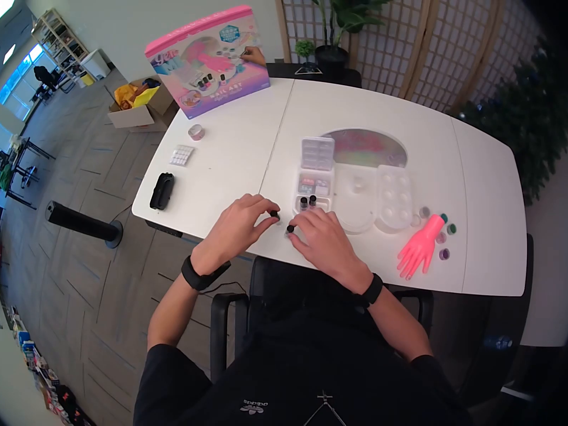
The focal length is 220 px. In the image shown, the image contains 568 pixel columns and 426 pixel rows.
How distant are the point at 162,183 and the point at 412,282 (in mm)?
728

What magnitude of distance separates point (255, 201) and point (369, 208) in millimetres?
270

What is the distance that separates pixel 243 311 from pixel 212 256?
0.427 m

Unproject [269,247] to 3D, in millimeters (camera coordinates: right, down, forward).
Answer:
(-34, 83, 515)

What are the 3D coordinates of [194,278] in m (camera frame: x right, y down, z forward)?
(-0.147, 0.111, 0.332)

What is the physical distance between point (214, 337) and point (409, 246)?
53.4 centimetres

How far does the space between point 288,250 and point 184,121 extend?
56.3 centimetres

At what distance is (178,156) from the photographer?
60.5cm

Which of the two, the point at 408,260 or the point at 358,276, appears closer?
the point at 358,276

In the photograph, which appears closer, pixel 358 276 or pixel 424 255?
pixel 358 276

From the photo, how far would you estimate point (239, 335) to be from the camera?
2.123 ft

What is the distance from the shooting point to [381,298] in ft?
1.182

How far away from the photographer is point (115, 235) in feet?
4.603

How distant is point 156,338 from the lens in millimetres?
311

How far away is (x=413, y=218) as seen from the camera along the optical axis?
0.481 m

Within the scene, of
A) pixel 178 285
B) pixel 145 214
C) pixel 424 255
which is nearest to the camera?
pixel 178 285

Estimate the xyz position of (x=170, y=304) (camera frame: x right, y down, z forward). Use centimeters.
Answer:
(-19.6, 16.6, 32.4)

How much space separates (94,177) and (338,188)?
2513 millimetres

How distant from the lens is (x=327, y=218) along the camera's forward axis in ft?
1.320

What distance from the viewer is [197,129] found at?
611 mm

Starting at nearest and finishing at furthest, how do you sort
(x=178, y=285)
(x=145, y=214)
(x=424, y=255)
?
(x=178, y=285) < (x=424, y=255) < (x=145, y=214)

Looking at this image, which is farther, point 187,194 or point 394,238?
point 187,194

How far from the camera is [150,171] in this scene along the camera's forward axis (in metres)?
0.613
